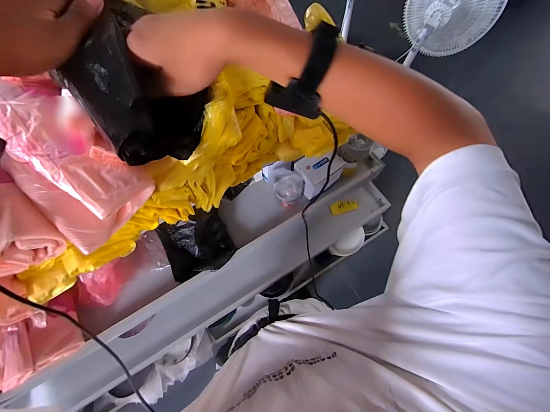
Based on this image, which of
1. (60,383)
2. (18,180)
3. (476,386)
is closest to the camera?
(476,386)

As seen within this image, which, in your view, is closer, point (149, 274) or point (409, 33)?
point (149, 274)

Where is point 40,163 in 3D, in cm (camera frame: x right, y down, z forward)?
(-27.7, -5.0, 28.3)

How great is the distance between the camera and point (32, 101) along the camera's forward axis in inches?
12.08

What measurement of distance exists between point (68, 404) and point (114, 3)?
137.8cm

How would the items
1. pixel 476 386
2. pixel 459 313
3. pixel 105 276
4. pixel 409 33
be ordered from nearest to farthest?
1. pixel 476 386
2. pixel 459 313
3. pixel 105 276
4. pixel 409 33

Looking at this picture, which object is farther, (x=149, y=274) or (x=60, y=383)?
(x=60, y=383)

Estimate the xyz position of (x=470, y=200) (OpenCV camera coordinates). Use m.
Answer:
(0.167, -0.005, 0.205)

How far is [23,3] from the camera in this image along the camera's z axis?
0.212 m

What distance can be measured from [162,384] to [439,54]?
7.739 feet

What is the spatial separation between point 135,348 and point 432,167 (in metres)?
1.398

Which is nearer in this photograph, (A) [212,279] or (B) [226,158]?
(B) [226,158]

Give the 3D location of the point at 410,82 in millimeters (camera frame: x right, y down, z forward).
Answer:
(132, -120, 232)

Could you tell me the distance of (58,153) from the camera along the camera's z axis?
0.955 feet

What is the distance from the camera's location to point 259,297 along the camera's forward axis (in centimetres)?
132.0

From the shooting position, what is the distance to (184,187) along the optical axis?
1.214 ft

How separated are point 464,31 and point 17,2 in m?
1.779

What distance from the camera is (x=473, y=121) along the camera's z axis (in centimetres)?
23.2

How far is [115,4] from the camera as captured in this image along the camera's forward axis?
304mm

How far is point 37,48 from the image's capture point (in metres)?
0.213

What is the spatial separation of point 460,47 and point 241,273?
174.7 centimetres

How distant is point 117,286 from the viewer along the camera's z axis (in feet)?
2.155

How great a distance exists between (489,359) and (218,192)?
0.360 meters
